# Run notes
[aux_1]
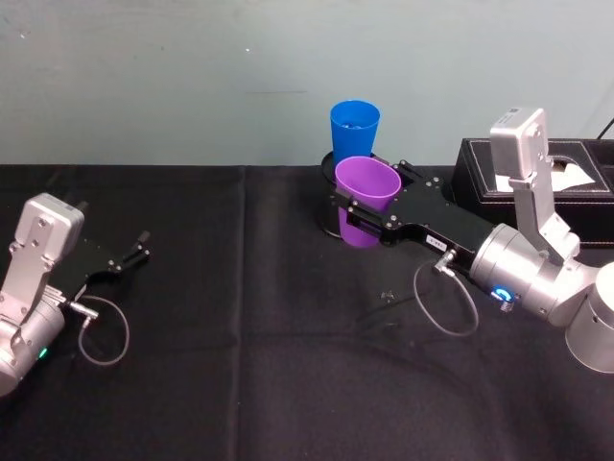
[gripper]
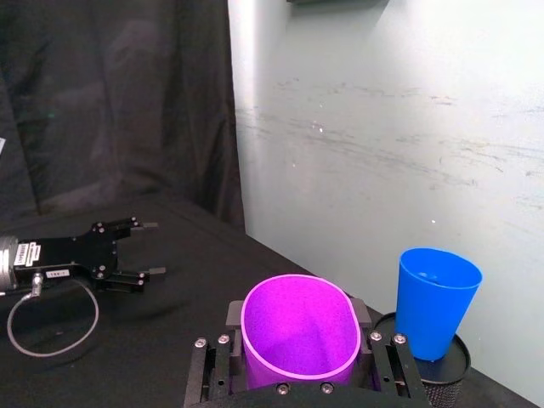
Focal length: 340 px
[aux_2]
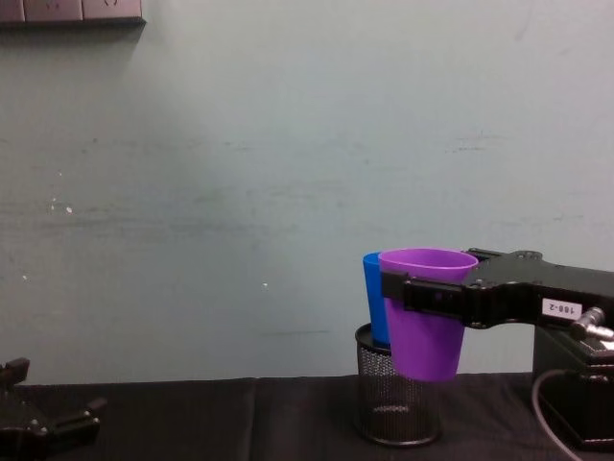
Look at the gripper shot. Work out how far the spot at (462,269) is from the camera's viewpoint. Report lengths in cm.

The range from the camera to the spot at (462,269) is 29.0 cm.

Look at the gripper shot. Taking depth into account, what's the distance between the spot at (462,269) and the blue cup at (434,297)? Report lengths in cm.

The estimated distance from the blue cup at (434,297) to the spot at (462,269) is 5.7 cm.

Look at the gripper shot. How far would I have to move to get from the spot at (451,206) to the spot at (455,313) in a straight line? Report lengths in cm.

The real-world distance between the spot at (451,206) and the spot at (455,313) is approximately 46.3 cm.

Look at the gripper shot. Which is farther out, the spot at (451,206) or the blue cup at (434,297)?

When the spot at (451,206) and the blue cup at (434,297) are compared by camera distance, the farther is the spot at (451,206).

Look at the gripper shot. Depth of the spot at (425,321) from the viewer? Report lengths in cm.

Seen from the camera, the spot at (425,321) lies at a depth of 26.7 cm.

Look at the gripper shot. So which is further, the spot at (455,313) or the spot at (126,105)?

Between the spot at (455,313) and the spot at (126,105), the greater distance from the camera belongs to the spot at (126,105).

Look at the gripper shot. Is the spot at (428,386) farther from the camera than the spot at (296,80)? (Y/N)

N

